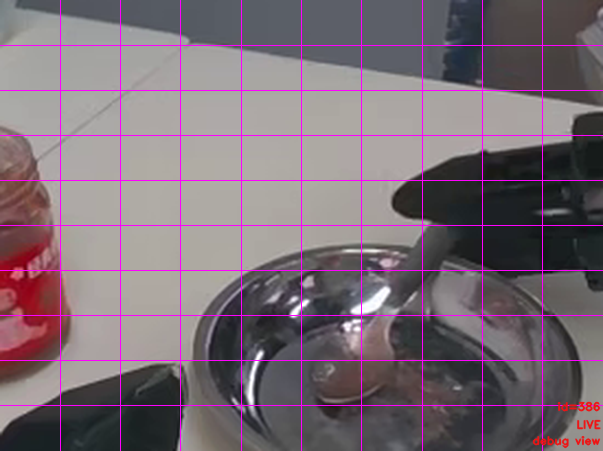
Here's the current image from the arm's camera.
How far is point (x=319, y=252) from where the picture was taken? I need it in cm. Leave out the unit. 35.7
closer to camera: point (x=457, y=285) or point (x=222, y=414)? point (x=222, y=414)
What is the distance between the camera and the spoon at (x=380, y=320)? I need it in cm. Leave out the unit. 34.2
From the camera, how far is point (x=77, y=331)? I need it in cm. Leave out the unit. 34.8
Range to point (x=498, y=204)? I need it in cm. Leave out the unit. 32.9
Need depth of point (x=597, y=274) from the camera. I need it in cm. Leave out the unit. 32.0
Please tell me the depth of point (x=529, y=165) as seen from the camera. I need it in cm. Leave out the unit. 32.8
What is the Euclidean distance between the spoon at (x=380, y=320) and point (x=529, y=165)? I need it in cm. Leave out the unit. 8.4
